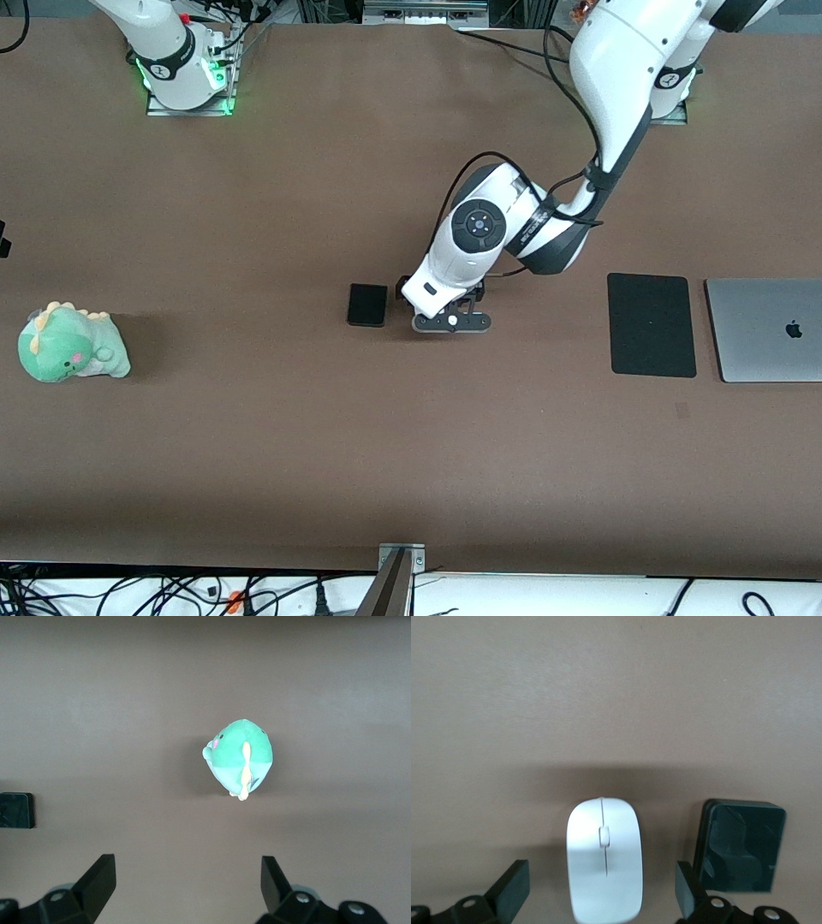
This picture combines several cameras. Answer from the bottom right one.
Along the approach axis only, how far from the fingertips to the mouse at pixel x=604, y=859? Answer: Approximately 21mm.
